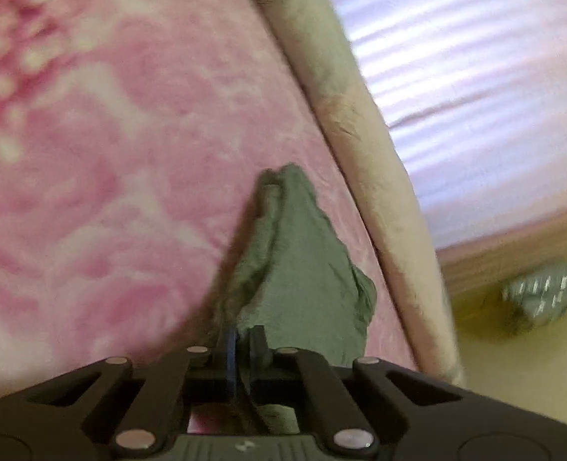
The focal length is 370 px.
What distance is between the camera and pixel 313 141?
24.56 inches

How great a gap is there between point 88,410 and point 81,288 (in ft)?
0.30

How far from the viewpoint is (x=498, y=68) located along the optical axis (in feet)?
5.03

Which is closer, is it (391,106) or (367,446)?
(367,446)

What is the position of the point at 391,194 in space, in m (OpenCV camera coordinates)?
(0.234, -0.080, 0.790)

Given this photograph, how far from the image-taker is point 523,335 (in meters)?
1.95

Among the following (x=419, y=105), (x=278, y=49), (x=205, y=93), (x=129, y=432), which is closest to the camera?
(x=129, y=432)

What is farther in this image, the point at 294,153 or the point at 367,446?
the point at 294,153

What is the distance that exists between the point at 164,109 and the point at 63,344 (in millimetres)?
175

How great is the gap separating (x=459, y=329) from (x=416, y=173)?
3.503 feet

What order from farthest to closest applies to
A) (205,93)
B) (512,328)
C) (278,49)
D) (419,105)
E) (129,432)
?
(512,328)
(419,105)
(278,49)
(205,93)
(129,432)

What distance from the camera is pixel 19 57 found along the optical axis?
13.3 cm

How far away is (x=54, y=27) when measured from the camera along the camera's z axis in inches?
6.20

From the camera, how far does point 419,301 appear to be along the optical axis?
34.85 inches

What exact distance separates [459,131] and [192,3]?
1.71 metres

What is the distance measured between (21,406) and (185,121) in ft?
0.78

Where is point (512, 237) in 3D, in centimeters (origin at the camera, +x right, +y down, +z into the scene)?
(134.7, 2.3, 190.1)

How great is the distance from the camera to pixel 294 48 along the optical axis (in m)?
0.64

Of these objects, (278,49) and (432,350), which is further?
(432,350)

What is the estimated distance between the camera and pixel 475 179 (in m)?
1.83

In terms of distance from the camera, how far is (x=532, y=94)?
155.9cm

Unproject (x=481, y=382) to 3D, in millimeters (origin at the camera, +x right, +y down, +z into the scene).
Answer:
(1201, 868, 1863)

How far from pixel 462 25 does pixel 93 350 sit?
1.94m
